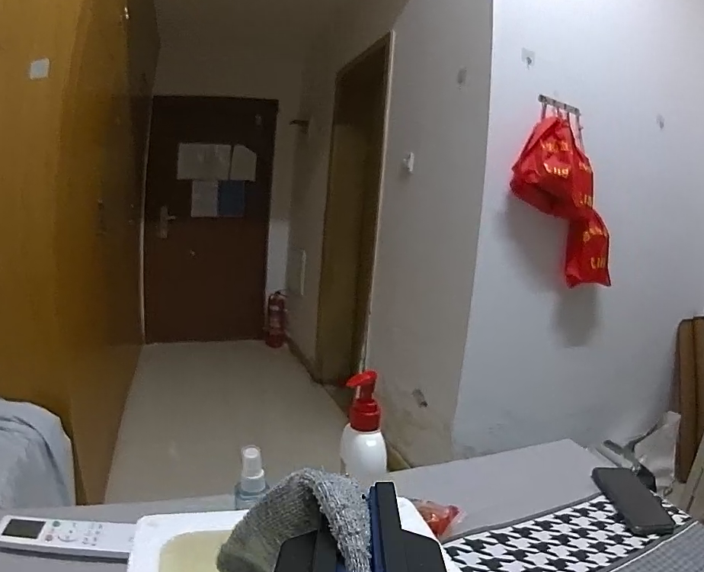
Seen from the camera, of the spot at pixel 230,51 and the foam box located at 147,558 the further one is the spot at pixel 230,51.
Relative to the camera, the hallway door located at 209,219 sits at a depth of 3.69 metres.
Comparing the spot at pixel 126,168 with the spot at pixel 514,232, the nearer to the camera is the spot at pixel 514,232.
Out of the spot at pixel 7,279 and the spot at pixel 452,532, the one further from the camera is the spot at pixel 7,279.
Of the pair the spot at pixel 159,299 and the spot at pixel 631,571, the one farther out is the spot at pixel 159,299.
